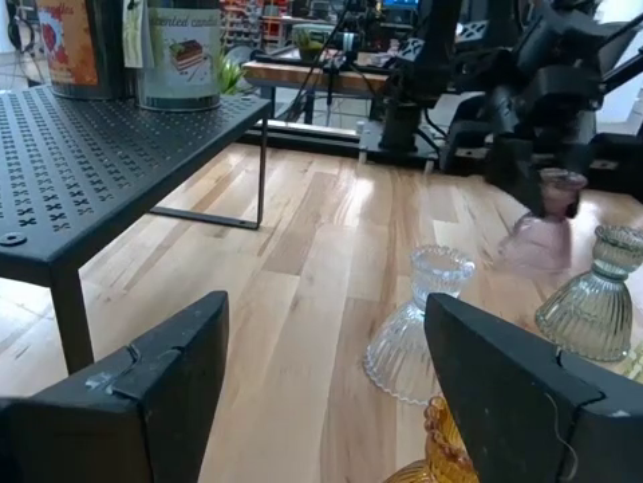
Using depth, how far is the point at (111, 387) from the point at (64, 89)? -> The estimated distance from the point at (64, 89) to the point at (111, 387) is 41 cm.
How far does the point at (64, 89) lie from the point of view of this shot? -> The point at (64, 89) sits 37 cm from the camera.
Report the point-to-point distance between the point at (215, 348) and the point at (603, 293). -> distance from the point at (215, 348) to the point at (603, 293) is roughly 37 cm
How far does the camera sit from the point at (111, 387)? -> The point at (111, 387) has a depth from the camera of 6 cm.
